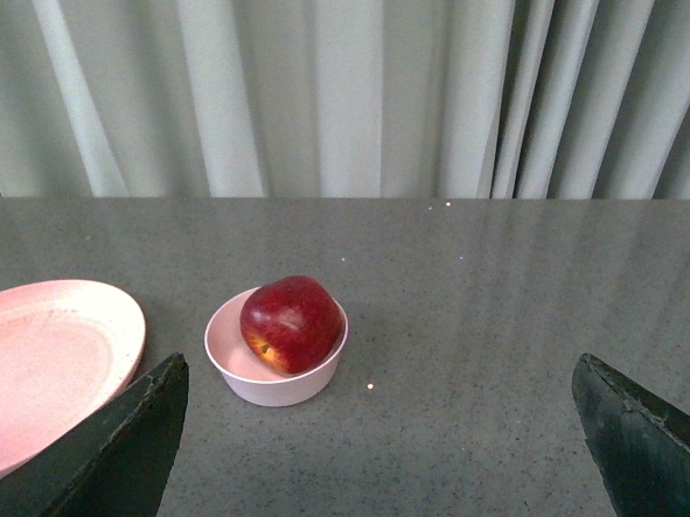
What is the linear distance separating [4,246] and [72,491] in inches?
27.10

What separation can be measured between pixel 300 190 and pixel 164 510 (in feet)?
1.705

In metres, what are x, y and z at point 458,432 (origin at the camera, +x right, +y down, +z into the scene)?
(0.089, 0.138, 0.365)

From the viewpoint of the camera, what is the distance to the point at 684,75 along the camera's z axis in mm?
593

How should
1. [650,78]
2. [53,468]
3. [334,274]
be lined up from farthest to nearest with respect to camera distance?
[650,78] > [334,274] > [53,468]

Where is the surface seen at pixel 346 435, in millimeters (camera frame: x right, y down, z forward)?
(1, 139, 362)

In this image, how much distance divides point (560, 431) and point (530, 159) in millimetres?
428

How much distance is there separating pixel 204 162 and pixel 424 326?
1.466ft

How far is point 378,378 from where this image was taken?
412mm

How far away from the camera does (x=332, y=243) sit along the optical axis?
617 millimetres

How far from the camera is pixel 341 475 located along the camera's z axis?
1.096 ft

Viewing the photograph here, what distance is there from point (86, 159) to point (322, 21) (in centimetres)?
42.2

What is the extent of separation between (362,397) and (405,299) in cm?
14.6

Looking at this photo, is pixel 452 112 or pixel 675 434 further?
pixel 452 112

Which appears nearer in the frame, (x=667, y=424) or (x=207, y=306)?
(x=667, y=424)

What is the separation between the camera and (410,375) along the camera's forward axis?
1.365ft

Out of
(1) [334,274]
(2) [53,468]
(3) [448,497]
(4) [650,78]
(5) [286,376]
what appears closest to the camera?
(2) [53,468]

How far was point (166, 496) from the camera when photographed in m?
0.321

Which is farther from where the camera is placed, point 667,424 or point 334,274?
point 334,274

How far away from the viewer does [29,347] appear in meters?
0.441

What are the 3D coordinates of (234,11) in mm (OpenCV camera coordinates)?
(-141, -315, 589)

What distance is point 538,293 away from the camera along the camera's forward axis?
0.518 meters

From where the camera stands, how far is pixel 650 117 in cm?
63.8
